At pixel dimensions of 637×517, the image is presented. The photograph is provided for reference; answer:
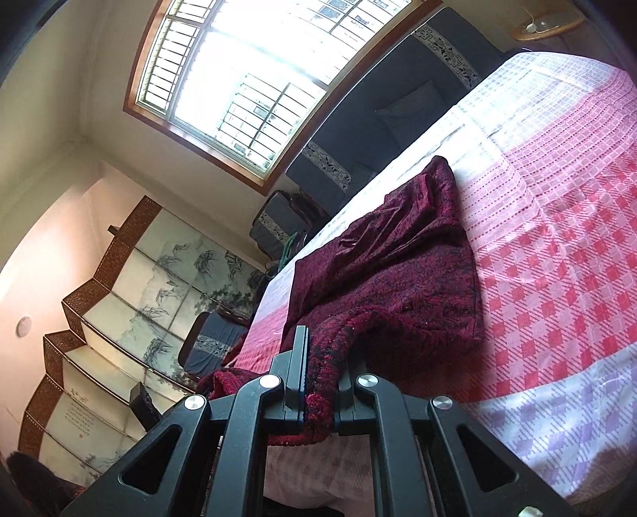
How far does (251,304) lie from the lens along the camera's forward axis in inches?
93.05

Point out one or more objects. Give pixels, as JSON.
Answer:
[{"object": "painted folding screen", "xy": [100, 318]}]

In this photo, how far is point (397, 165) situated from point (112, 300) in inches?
96.56

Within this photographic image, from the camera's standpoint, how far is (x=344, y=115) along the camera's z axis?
120.4cm

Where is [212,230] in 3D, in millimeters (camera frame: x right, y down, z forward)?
(-1073, -409, 2315)

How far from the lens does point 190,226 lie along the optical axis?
7.262 feet

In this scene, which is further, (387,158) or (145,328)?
(145,328)

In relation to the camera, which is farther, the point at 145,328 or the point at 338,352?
the point at 145,328

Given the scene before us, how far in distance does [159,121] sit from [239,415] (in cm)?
250.1

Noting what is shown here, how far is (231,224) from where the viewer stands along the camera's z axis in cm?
233.7

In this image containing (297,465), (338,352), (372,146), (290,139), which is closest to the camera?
(338,352)

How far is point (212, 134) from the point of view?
1.866 m

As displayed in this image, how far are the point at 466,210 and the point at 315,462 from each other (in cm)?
37.2

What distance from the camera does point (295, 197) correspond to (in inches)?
72.23

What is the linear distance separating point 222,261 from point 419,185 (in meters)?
2.256

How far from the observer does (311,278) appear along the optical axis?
506 millimetres

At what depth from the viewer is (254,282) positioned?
7.965 feet

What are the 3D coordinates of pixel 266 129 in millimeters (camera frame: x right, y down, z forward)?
(-429, -1174, 1777)
